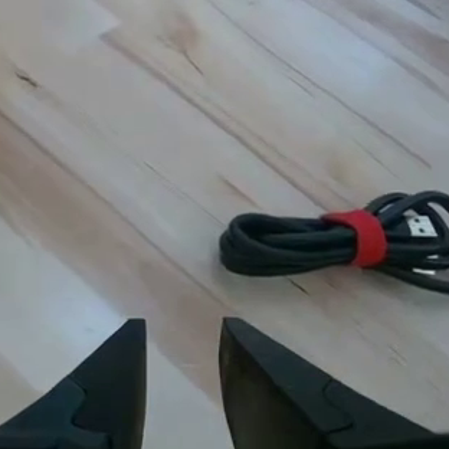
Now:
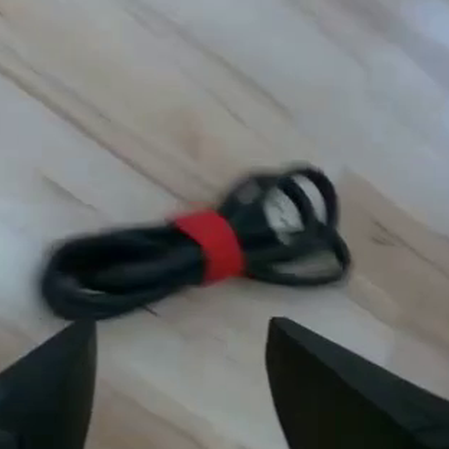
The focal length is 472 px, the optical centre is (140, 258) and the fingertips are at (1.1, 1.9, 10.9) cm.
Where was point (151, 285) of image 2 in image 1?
[313, 248]
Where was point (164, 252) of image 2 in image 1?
[322, 230]
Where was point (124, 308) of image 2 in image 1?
[282, 271]
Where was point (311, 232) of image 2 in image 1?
[445, 251]
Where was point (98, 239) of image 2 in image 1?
[268, 215]
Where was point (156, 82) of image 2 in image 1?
[311, 127]
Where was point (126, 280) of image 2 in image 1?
[290, 242]
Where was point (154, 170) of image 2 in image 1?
[309, 188]
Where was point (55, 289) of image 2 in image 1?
[232, 240]
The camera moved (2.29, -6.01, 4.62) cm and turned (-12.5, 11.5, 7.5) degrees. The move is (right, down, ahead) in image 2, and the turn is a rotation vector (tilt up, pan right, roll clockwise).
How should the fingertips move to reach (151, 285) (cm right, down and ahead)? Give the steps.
Same point in image 1: (313, 248)
Lens distortion: small
Corrected for the turn = (313, 248) rotated by (12.5, -11.5, -7.5) degrees = (206, 130)
Disparity in y = 130 - 285 = -155 px
Pixels from centre = 130 - 258 = -128 px
Depth = (focal length * move down - pixels from centre * move ahead) / disparity = (472 * (-6.01) - (-128) * 4.62) / (-155) = (-2836.72 - (-591.36)) / (-155) = -2245.36 / (-155) = 14.5 cm
Right of the camera = (x - centre x) * depth / focal length = (151 - 140) * 14.5 / 472 = 0.3 cm
Down from the camera = (y - centre y) * depth / focal length = (285 - 258) * 14.5 / 472 = 0.8 cm
Offset = (right, down, depth) - fingertips = (0.3, 0.8, 14.5) - (1.1, 1.9, 10.9) = (-0.8, -1.1, 3.6) cm
If I closed now, would that point be between the fingertips? no
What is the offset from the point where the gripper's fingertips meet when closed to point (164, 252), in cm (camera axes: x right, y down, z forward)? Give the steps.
Same point in image 1: (322, 230)
Lens distortion: small
Corrected for the turn = (322, 230) rotated by (12.5, -11.5, -7.5) degrees = (213, 111)
Disparity in y = 111 - 252 = -141 px
Pixels from centre = 111 - 258 = -147 px
Depth = (focal length * move down - pixels from centre * move ahead) / disparity = (472 * (-6.01) - (-147) * 4.62) / (-141) = (-2836.72 - (-679.14)) / (-141) = -2157.58 / (-141) = 15.3 cm
Right of the camera = (x - centre x) * depth / focal length = (164 - 140) * 15.3 / 472 = 0.8 cm
Down from the camera = (y - centre y) * depth / focal length = (252 - 258) * 15.3 / 472 = -0.2 cm
Offset = (right, down, depth) - fingertips = (0.8, -0.2, 15.3) - (1.1, 1.9, 10.9) = (-0.3, -2.1, 4.4) cm
If I closed now, would that point be between the fingertips? no
